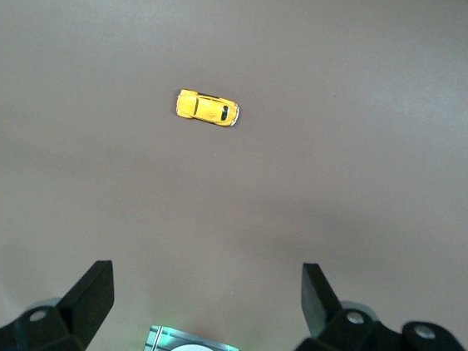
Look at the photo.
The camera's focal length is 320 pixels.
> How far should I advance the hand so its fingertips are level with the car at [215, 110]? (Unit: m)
0.394 m
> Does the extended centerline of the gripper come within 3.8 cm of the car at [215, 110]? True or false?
False
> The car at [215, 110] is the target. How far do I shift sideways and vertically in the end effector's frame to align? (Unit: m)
0.012 m left, then 0.087 m up
